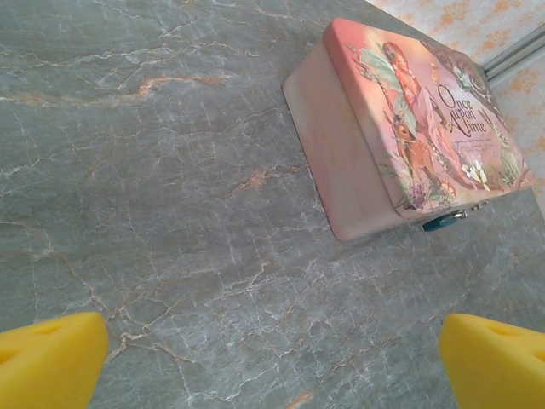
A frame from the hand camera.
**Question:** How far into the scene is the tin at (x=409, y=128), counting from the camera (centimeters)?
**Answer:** 27.2

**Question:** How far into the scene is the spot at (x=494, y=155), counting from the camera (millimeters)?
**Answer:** 340

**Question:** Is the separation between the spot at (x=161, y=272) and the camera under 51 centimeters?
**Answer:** yes

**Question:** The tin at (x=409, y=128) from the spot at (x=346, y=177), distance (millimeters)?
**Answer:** 64

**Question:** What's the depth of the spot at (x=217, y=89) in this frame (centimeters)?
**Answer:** 29.7

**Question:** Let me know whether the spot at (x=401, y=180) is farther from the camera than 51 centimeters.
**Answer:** no

